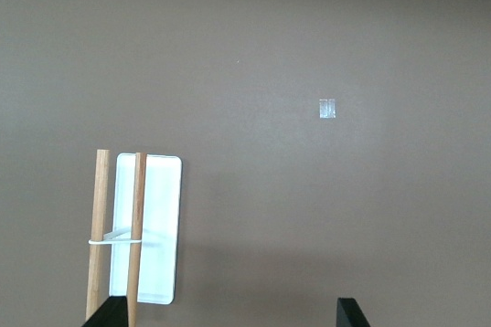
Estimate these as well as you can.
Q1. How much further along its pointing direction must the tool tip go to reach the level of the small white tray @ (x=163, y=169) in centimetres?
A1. 40.7 centimeters

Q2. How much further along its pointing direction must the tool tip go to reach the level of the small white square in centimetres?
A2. 40.8 centimeters

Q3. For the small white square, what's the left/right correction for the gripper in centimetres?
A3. 12.2 centimeters to the right

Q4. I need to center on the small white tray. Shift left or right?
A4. Left

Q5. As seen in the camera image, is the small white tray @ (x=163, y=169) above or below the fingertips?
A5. Above

